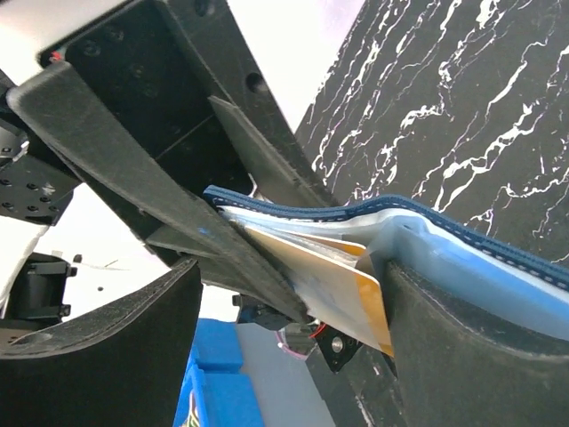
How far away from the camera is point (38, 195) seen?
0.817ft

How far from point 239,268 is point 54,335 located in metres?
0.071

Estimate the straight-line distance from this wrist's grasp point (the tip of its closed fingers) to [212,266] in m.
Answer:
0.033

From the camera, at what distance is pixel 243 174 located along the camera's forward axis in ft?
0.637

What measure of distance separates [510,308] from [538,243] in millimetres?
290

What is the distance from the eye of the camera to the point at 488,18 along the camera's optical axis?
0.435 m

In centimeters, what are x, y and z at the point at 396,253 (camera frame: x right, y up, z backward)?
(3.7, -1.4, -12.8)

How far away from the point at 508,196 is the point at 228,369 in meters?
0.549

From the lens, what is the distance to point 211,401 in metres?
0.610

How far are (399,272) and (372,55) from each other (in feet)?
1.815

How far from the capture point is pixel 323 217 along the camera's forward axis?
0.425 feet

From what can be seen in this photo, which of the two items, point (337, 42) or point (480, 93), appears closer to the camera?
point (480, 93)

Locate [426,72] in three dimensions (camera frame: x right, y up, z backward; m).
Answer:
(0.185, 0.183, -0.496)

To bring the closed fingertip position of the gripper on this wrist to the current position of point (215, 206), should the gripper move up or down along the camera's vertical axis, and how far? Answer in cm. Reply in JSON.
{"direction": "up", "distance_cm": 2.2}

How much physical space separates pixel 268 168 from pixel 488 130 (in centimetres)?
34.0

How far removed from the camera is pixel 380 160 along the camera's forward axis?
1.749ft

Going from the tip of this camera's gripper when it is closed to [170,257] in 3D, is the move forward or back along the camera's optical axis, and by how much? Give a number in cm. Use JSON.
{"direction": "forward", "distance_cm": 2.6}

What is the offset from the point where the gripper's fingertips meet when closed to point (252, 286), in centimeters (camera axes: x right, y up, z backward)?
(-1.0, -1.1, -0.9)

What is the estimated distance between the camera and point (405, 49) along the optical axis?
0.537 m

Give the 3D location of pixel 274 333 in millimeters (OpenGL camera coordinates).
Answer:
(-17, -206, -660)

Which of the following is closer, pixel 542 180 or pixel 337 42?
pixel 542 180

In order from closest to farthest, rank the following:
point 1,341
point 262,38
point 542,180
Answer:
point 542,180, point 1,341, point 262,38

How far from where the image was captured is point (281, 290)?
14.0 cm

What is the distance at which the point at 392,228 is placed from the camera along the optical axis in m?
0.122

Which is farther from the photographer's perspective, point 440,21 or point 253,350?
point 253,350

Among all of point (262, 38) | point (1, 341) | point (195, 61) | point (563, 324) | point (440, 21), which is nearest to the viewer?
point (563, 324)

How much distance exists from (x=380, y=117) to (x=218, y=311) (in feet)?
1.141
